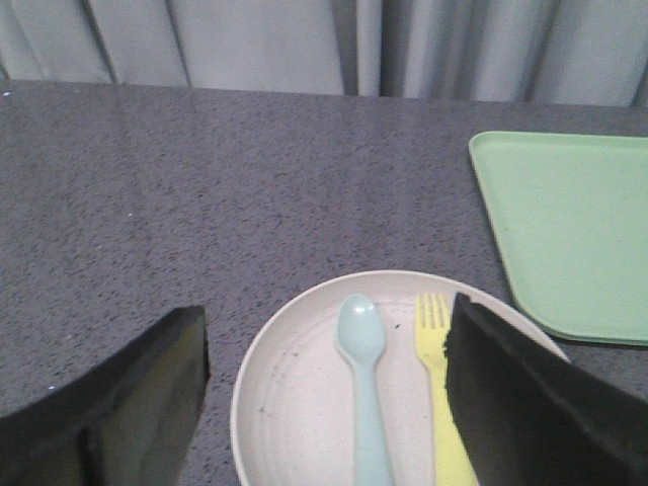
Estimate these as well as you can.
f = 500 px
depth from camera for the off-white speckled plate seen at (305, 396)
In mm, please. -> 304 millimetres
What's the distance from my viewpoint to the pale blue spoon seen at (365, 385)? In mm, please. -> 305 millimetres
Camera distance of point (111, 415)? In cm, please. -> 7.1 centimetres
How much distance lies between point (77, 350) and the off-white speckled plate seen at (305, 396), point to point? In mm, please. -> 153 millimetres
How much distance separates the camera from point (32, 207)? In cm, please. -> 44.1 centimetres
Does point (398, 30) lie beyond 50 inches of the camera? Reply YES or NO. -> NO
